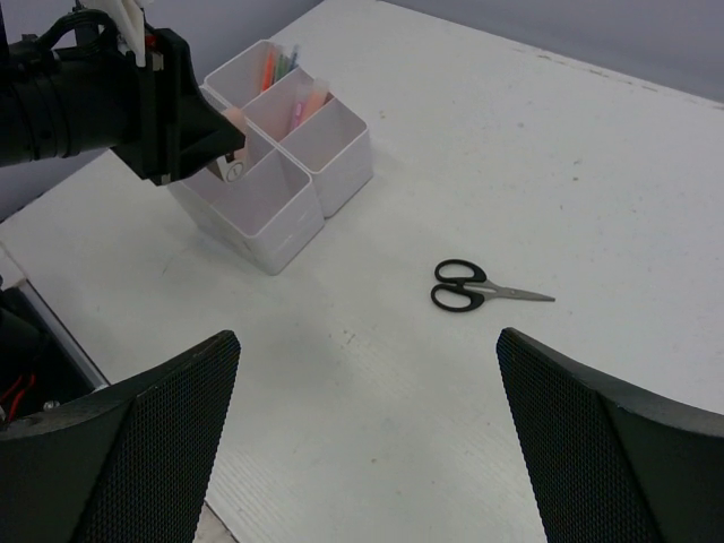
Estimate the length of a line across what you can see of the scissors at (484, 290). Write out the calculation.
Real size ≈ 10.6 cm
Edges: (441, 283), (551, 301)
Apparent size = sqrt((551 - 441)^2 + (301 - 283)^2) = 111 px
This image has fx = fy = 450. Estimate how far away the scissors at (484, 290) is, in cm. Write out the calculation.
Depth = focal length * real size / apparent size = 450 * 10.6 / 111 = 43.0 cm
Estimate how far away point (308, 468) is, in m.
0.369
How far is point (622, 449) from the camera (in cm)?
7.7
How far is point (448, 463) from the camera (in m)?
0.357
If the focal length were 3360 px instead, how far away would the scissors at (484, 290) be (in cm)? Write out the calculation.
Depth = focal length * real size / apparent size = 3360 * 10.6 / 111 = 320.9 cm
